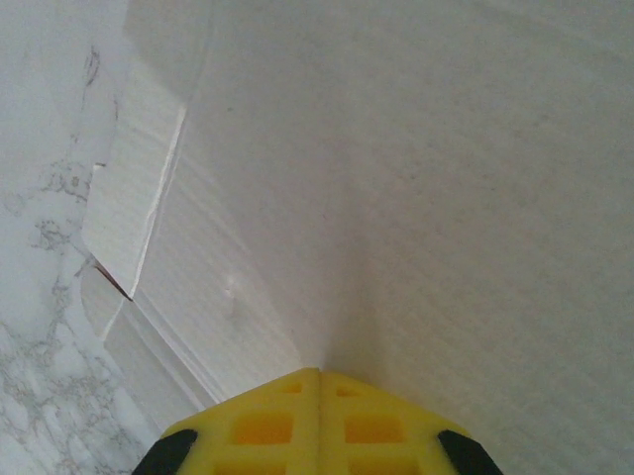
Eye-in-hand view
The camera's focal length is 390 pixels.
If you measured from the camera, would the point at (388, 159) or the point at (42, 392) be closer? point at (388, 159)
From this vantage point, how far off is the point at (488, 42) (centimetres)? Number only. 6.5
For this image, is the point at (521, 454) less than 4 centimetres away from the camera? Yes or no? no
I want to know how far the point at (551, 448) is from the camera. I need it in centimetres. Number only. 7.1
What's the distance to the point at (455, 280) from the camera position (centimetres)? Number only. 7.5
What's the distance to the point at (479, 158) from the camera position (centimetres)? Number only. 6.9
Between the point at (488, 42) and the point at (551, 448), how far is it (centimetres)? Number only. 7.3
